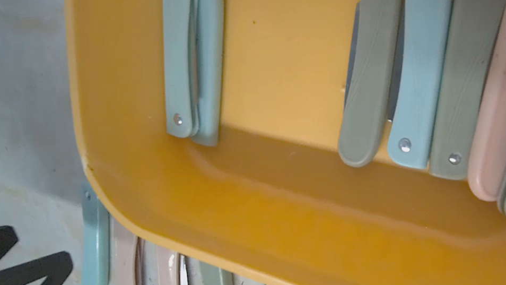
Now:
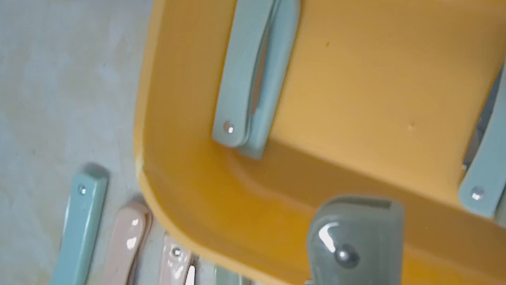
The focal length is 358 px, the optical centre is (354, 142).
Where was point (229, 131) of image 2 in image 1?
[179, 123]
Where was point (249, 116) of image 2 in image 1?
[194, 106]
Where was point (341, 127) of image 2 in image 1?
[279, 101]
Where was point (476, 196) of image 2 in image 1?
[405, 148]
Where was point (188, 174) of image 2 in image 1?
[135, 166]
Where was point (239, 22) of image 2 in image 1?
[162, 17]
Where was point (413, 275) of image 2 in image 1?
[360, 239]
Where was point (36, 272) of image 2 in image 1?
[74, 272]
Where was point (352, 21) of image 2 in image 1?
out of view
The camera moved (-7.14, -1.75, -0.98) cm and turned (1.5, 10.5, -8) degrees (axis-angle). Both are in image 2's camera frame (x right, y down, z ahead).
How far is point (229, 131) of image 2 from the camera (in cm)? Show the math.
Match in image 1: (179, 123)
Lens distortion: small
With the camera's turn undone = (179, 123) rotated by (-1.5, -10.5, 8) degrees = (94, 99)
Shift in x = 94 - 229 = -135 px
Pixels from centre = 94 - 354 = -260 px
Depth = (focal length * move right - pixels from centre * move ahead) / shift = (358 * (-7.14) - (-260) * (-0.98)) / (-135) = (-2556.12 - 254.8) / (-135) = -2810.92 / (-135) = 20.8 cm
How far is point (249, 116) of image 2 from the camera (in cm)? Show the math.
Match in image 1: (194, 106)
Lens distortion: small
With the camera's turn undone = (194, 106) rotated by (-1.5, -10.5, 8) degrees = (115, 83)
Shift in x = 115 - 249 = -134 px
Pixels from centre = 115 - 354 = -239 px
Depth = (focal length * move right - pixels from centre * move ahead) / shift = (358 * (-7.14) - (-239) * (-0.98)) / (-134) = (-2556.12 - 234.22) / (-134) = -2790.34 / (-134) = 20.8 cm
